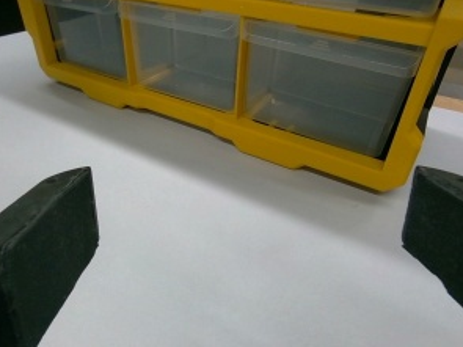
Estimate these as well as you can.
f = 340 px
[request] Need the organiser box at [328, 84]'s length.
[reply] 11.1 cm
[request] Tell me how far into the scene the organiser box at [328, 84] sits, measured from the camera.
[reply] 24.1 cm
